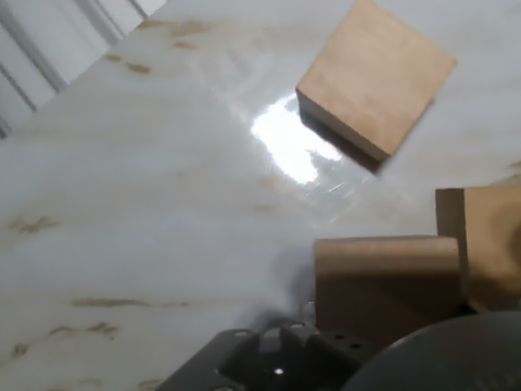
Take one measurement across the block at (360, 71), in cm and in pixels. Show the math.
Actual size ~ 5.9 cm
Edge pixels: (324, 46), (421, 113)
Apparent size = sqrt((421 - 324)**2 + (113 - 46)**2) = 118 px
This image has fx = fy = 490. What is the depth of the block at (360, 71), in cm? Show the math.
Depth = focal length * actual size / apparent size = 490 * 5.9 / 118 = 24.5 cm
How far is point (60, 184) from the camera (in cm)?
30.9
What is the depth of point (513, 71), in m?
0.305
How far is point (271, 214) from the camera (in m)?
0.307
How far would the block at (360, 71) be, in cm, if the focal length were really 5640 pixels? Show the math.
Depth = focal length * actual size / apparent size = 5640 * 5.9 / 118 = 282.0 cm
